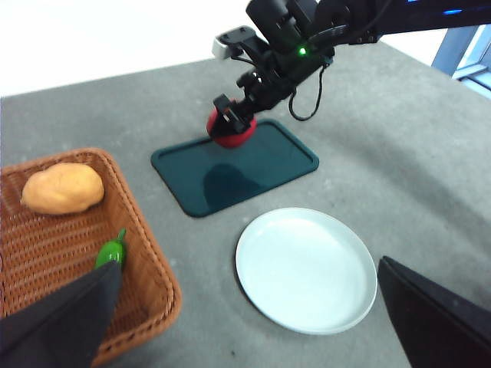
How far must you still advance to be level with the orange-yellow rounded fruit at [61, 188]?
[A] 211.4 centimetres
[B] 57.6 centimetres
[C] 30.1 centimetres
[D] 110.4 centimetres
[C] 30.1 centimetres
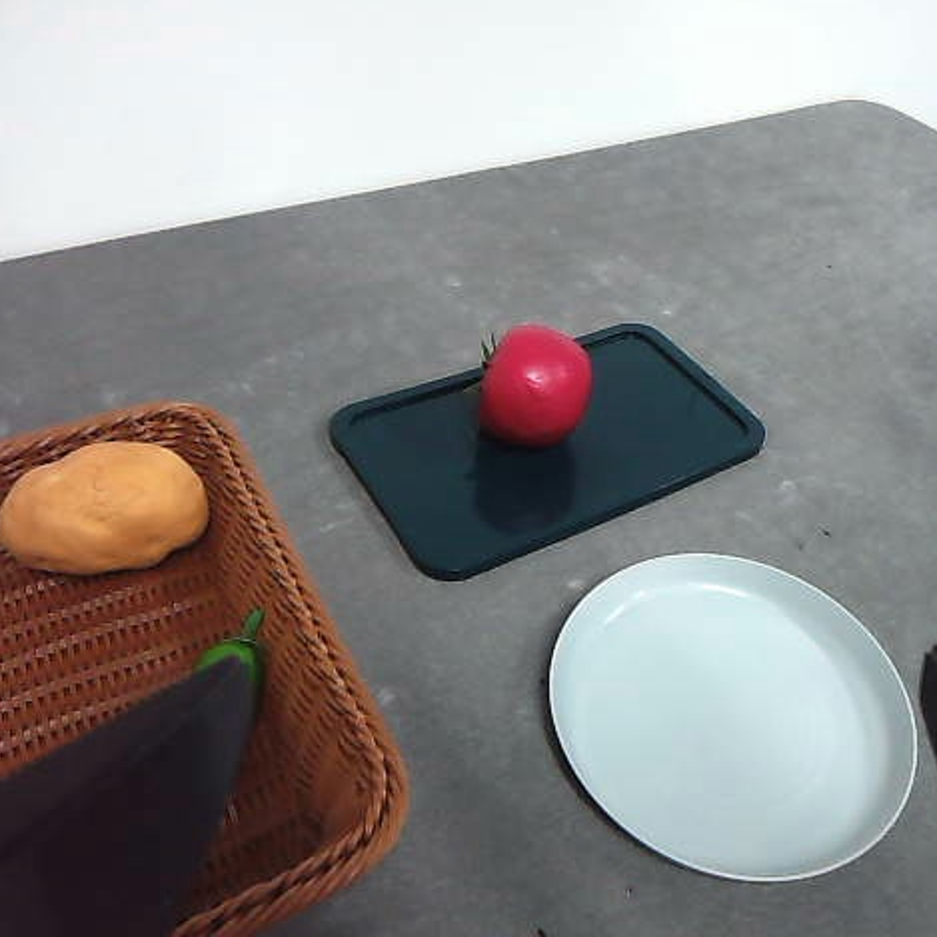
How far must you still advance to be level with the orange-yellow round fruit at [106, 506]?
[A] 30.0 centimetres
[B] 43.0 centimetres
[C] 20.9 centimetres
[A] 30.0 centimetres
